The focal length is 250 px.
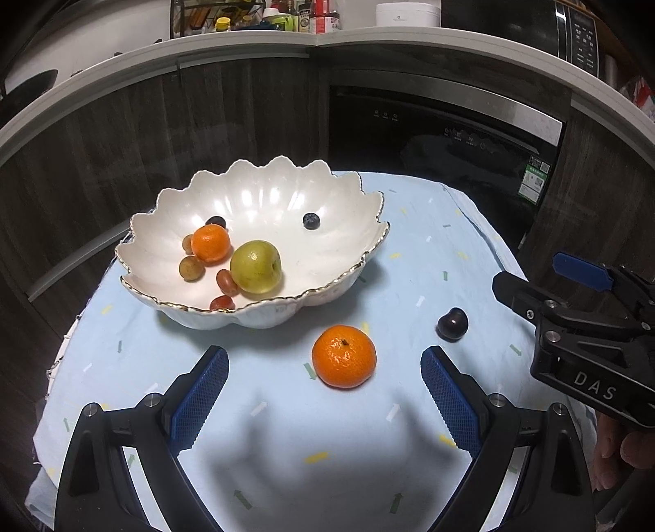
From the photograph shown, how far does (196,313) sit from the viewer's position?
14.3 cm

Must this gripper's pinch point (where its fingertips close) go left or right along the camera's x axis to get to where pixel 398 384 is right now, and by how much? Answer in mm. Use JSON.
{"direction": "right", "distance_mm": 58}

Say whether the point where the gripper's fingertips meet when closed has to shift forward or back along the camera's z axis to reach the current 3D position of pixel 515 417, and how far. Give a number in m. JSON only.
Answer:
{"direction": "back", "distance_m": 0.078}

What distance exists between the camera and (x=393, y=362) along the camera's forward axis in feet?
0.615

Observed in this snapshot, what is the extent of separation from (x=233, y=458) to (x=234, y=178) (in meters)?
0.341

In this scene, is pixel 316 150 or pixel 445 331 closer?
pixel 445 331

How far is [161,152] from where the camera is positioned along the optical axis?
1.395 ft

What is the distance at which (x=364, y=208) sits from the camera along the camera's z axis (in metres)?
0.264

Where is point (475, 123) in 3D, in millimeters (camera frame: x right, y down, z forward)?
(291, -297, 348)

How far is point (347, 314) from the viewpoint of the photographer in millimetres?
225

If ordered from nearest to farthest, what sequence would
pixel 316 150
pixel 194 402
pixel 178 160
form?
pixel 194 402
pixel 178 160
pixel 316 150

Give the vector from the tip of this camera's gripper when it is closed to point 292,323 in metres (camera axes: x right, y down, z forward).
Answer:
(-0.026, 0.005, 0.086)

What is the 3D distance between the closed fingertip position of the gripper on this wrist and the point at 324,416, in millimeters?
68

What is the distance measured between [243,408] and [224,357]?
0.268 feet

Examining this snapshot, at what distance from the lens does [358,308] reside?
0.229 metres

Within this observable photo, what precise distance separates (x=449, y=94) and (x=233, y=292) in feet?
1.681

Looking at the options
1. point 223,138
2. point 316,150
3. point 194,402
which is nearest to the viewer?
point 194,402

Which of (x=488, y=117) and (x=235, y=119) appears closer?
(x=488, y=117)

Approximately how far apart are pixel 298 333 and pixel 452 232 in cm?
25.5

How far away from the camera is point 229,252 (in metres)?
0.275

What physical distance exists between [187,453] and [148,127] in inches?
22.79

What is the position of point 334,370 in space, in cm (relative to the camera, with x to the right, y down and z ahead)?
(0.8, 6.0, 15.8)

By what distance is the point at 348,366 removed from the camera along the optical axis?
0.517 feet

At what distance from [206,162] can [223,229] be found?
1.282ft

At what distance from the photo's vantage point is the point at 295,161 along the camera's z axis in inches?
27.40

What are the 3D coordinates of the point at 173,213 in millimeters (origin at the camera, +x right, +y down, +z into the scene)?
(-195, -84, 278)
